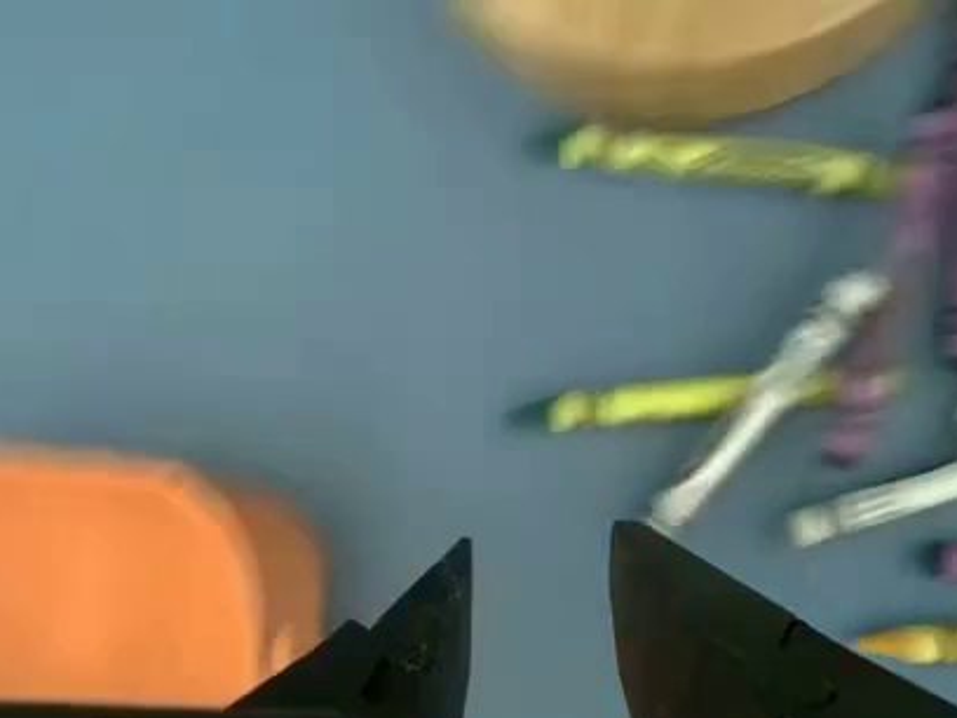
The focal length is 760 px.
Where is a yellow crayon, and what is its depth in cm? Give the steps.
Location: (812, 167)
Edge pixels: (561, 142), (897, 178)
Size in the image = √((897 − 561)² + (178 − 142)²) = 338 px
Real size ≈ 7.9 cm
Depth = focal length × real size / size in the image = 760 × 7.9 / 338 = 17.8 cm
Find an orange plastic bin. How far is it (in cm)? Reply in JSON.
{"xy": [15, 573], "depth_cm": 22.8}
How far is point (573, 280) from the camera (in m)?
0.196
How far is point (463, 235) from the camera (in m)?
0.203
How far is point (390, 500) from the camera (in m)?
0.206
